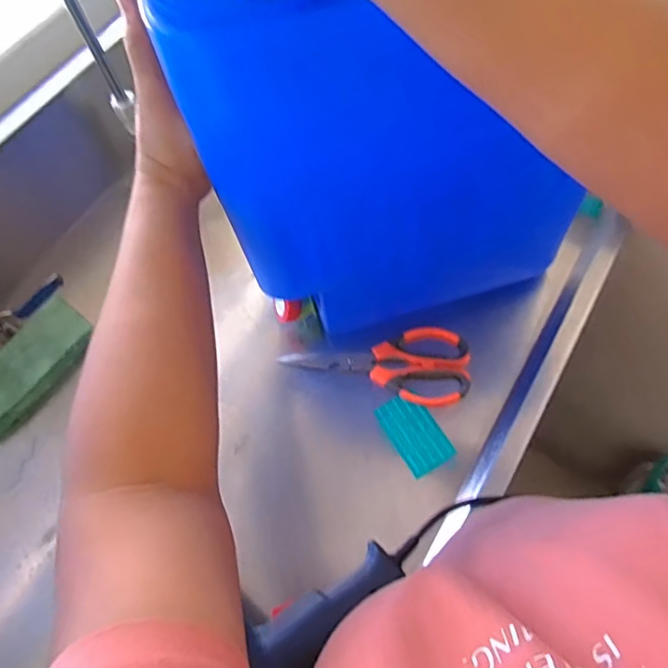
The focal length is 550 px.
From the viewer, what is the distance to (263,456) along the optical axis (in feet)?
2.567

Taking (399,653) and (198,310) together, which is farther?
(198,310)

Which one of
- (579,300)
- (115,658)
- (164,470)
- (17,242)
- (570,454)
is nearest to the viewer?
(115,658)

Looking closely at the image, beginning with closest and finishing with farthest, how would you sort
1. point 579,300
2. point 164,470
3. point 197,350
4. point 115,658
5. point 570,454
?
point 115,658 < point 164,470 < point 197,350 < point 579,300 < point 570,454

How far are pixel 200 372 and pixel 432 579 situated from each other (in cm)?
18.3

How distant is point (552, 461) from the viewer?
4.508 ft

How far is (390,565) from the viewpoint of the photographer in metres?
0.485

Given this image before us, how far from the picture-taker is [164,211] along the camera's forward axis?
0.366 m

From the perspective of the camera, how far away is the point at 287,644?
1.457 ft

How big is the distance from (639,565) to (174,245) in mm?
309

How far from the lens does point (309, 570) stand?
2.559 ft

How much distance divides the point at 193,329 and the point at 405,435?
0.278 metres

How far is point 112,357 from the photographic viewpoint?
0.318 meters

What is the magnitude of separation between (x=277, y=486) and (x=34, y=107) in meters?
0.551

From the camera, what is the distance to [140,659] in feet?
0.721

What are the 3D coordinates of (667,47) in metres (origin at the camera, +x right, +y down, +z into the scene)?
(0.119, -0.102, 0.188)

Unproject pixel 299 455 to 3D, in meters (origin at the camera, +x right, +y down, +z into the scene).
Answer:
(-0.049, 0.176, 0.829)

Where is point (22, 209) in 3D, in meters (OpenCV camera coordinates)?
(-0.430, -0.175, 0.785)

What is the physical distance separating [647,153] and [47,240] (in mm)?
817

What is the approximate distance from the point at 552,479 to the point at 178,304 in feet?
4.014

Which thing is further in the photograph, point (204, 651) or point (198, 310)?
point (198, 310)

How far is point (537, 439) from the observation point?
54.37 inches

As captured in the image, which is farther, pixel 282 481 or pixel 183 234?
pixel 282 481
